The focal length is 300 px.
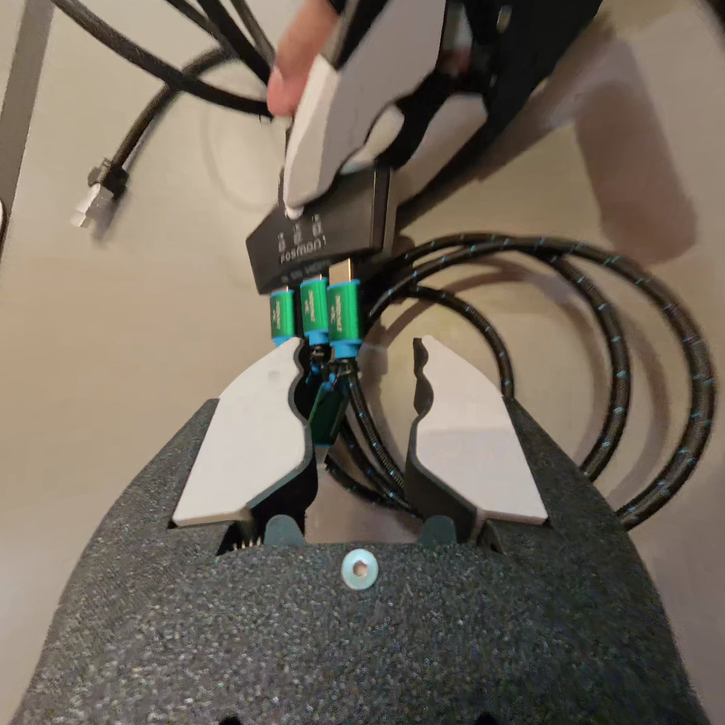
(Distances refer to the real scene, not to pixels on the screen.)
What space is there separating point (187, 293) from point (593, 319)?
0.243 m

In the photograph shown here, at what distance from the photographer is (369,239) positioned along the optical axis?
0.129 meters

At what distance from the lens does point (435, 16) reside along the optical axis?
10.2 centimetres

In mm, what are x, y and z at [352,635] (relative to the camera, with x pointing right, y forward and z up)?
(-1, 43, -38)

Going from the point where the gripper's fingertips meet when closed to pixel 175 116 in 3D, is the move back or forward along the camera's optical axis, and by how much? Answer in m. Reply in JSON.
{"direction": "forward", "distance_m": 0.090}

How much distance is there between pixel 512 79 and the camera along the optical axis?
13.1cm

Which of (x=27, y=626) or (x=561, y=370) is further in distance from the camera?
(x=27, y=626)

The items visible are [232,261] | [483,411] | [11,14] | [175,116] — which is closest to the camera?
[483,411]

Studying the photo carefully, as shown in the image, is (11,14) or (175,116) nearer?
(175,116)

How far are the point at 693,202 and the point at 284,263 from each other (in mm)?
193

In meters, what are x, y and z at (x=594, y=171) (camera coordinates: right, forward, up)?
(0.116, 0.152, 0.095)

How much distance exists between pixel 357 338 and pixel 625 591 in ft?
0.340

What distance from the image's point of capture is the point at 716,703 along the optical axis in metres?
0.119

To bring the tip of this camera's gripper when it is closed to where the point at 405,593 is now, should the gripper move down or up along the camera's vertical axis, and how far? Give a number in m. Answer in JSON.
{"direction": "down", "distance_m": 0.046}

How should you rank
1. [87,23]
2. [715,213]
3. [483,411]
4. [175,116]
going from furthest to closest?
[175,116] → [715,213] → [87,23] → [483,411]

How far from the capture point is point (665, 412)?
13.3 centimetres

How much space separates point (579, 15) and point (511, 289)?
0.105 meters

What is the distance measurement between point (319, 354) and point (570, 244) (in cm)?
12.2

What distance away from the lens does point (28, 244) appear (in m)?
0.263

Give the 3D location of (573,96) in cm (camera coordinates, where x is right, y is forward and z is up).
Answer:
(11.0, 15.9, 13.9)

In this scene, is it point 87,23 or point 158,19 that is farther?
point 158,19

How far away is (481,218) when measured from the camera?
16.5cm

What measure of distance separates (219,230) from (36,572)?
28.0cm

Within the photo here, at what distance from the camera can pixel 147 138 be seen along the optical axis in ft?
0.784

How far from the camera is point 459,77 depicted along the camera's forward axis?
13.3 cm

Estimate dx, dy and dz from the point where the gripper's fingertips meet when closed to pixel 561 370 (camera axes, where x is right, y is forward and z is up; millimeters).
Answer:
(97, 2, -14)

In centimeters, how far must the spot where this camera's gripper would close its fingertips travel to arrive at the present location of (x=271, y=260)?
6.8
